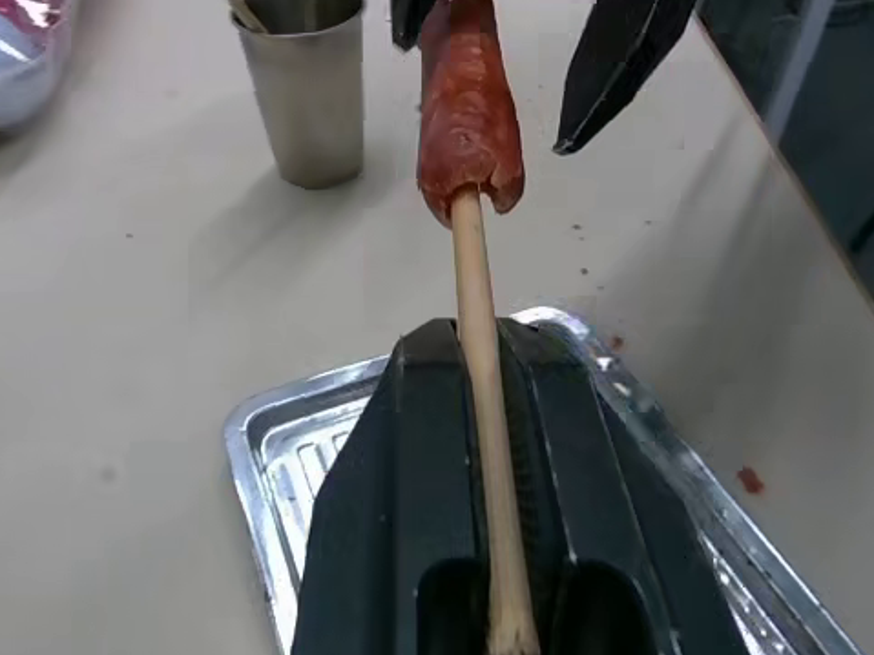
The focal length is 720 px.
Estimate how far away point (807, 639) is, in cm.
19.1
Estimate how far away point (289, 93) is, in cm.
33.4
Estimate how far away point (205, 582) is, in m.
0.211
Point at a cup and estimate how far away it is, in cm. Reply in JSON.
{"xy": [301, 83], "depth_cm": 33.0}
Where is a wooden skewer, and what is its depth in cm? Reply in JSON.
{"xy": [480, 389], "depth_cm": 7.9}
